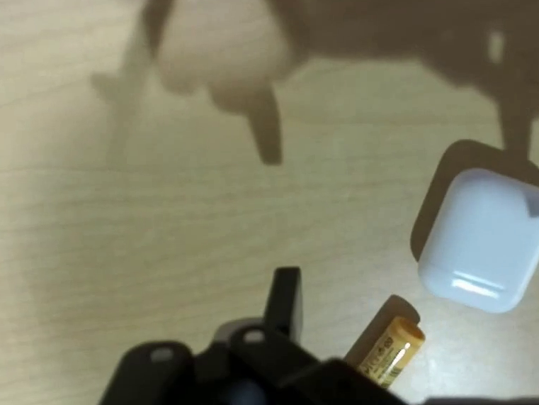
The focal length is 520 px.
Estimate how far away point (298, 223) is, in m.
0.222
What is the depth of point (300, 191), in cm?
21.8
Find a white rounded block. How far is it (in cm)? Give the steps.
Position in the image: (496, 219)
Endpoints: (462, 302), (513, 178)
Size in pixels = √((513 − 462)² + (302 − 178)²) = 134 px
Actual size ≈ 5.3 cm
Depth = focal length × actual size / size in pixels = 520 × 5.3 / 134 = 20.6 cm
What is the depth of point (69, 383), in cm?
24.7
